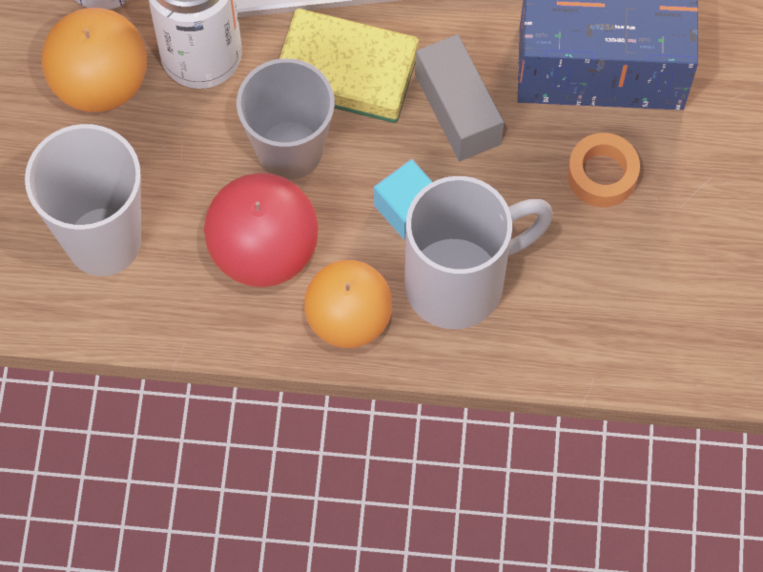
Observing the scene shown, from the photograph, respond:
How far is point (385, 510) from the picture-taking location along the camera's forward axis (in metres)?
2.275

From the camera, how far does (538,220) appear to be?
1.432 meters

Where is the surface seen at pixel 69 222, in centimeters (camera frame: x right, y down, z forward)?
(-22.1, -4.5, 147.5)

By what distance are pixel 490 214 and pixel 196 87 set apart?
9.97 inches

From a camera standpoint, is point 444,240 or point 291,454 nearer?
point 444,240

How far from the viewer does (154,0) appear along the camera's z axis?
1431mm

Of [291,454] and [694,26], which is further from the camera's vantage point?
[291,454]

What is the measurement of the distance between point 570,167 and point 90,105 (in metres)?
0.346

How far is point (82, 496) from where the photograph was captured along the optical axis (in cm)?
228.0

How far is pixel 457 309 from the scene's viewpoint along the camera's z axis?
4.672ft

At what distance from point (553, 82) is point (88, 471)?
98.0 cm

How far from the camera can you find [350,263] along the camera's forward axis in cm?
142.7

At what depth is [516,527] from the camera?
7.440 ft

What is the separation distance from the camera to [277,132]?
4.959ft

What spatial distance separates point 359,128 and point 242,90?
0.112 m

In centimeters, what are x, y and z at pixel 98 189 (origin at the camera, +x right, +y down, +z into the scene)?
(-19.9, -6.8, 146.5)

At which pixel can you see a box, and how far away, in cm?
[608, 52], 145.6 cm
